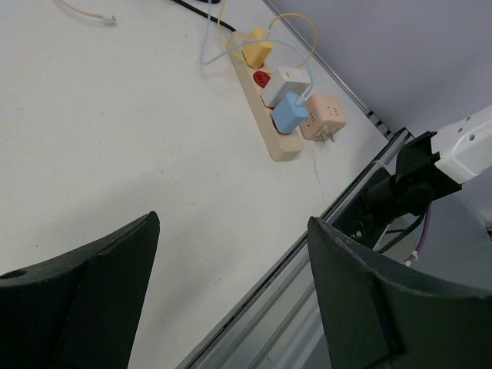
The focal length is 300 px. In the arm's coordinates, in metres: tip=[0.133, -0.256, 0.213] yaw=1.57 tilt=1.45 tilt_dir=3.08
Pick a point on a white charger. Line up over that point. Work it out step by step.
White charger: pixel (287, 80)
Going straight down, the gripper lands at: (149, 296)
Offset right in the image ≈ 0.123 m
Offset up in the image ≈ 0.291 m
Image right, in the arm's axes = (cos(yaw), sin(yaw)) = (cos(1.57), sin(1.57)) = (0.001, 1.000)
Image up, in the arm's axes = (-sin(yaw), cos(yaw)) = (-1.000, 0.001)
Move = offset right × image right + offset up × image up = 0.123 × (0.001, 1.000) + 0.291 × (-1.000, 0.001) = (-0.291, 0.123) m
Goal = tip + move = (0.133, -0.256) + (-0.291, 0.123) = (-0.158, -0.133) m
Distance to move = √((-0.291)² + 0.123²) = 0.316 m
Lined up already (within 0.02 m)? 0.316 ≥ 0.02, so no
